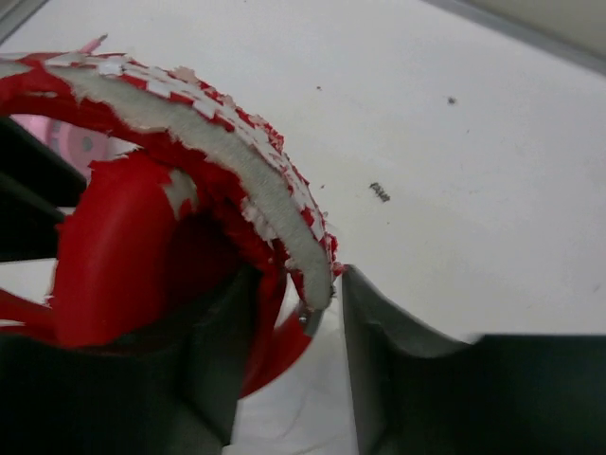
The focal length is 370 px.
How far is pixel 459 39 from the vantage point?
52.3 cm

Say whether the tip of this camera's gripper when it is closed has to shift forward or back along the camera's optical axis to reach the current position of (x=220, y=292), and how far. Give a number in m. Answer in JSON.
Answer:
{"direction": "back", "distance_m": 0.041}

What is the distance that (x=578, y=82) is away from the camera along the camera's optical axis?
50.2 cm

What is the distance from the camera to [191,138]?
0.10 metres

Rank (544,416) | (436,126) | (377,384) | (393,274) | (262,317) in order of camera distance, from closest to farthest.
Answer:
1. (544,416)
2. (377,384)
3. (262,317)
4. (393,274)
5. (436,126)

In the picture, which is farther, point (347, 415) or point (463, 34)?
point (463, 34)

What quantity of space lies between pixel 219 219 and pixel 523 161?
0.46m

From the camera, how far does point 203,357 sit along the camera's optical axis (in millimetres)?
76

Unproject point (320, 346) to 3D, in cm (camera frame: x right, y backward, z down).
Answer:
(0.9, -38.3, 12.5)

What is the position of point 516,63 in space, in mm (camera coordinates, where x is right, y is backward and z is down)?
(285, -511, -225)

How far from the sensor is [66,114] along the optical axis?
0.319ft

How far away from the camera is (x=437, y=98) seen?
0.49 metres

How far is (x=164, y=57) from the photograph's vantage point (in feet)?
1.64

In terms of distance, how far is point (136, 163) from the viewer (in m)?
0.10

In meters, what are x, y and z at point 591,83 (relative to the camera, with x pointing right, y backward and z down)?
(0.383, -0.502, -0.192)

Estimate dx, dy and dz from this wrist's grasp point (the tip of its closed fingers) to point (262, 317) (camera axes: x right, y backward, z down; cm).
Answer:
(-1.2, 1.0, 1.5)

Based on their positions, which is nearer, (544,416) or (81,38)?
(544,416)

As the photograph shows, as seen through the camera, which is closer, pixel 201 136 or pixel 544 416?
pixel 544 416

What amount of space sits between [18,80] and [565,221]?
1.668ft

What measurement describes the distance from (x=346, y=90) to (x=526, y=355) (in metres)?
0.49

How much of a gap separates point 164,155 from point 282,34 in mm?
482

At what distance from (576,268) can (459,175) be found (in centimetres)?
16.5

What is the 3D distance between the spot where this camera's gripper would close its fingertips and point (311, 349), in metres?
0.26

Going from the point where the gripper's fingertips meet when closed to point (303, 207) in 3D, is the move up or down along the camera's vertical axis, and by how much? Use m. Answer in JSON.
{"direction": "up", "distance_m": 0.025}

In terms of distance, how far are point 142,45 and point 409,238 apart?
438mm

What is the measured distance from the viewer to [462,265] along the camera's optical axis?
0.41m

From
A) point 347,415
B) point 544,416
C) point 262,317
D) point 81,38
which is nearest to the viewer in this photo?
point 544,416
